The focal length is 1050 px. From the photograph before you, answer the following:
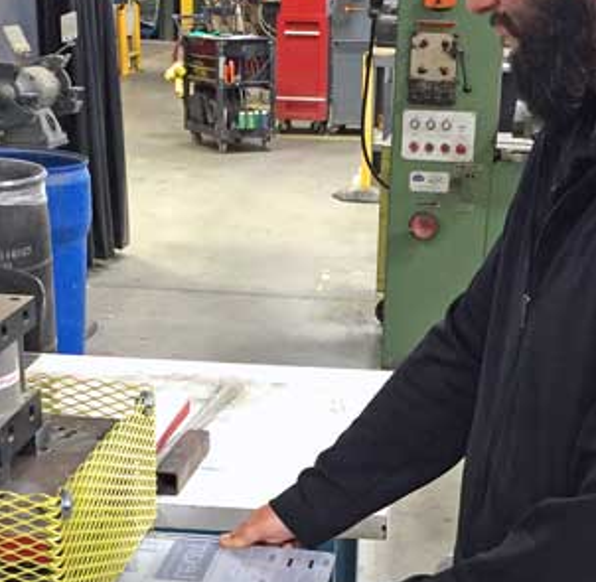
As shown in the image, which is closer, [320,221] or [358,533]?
[358,533]

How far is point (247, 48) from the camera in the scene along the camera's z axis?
6.71m

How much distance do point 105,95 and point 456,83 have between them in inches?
78.7

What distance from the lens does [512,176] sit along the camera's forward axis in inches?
128

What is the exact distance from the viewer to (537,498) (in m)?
0.89

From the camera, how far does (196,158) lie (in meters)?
6.88

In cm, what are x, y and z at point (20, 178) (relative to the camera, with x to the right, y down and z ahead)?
(-73, -30, 278)

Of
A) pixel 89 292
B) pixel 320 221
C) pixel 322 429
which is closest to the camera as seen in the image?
pixel 322 429

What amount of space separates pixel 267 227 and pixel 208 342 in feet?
5.20

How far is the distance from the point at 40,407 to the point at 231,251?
4.02m

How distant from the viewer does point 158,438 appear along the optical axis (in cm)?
143

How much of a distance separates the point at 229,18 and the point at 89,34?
279cm

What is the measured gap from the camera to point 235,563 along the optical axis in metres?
1.09

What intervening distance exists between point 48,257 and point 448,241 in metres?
1.28

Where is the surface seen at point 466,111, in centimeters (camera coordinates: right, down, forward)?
(51, -54, 314)

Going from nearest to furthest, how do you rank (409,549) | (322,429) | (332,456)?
(332,456)
(322,429)
(409,549)

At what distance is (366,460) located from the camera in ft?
3.84

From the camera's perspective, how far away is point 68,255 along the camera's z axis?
3117mm

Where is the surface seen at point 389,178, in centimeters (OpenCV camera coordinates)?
(29, -35, 330)

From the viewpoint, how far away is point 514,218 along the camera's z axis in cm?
102

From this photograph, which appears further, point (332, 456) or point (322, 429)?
point (322, 429)

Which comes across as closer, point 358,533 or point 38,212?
point 358,533

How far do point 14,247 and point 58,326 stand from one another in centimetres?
55
